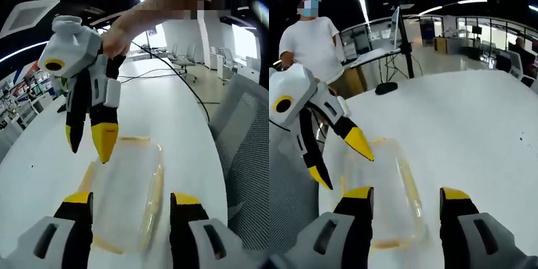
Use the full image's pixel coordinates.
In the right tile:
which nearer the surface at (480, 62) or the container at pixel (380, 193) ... container at pixel (380, 193)
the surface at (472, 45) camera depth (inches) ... 123.4
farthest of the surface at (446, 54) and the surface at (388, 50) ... surface at (446, 54)
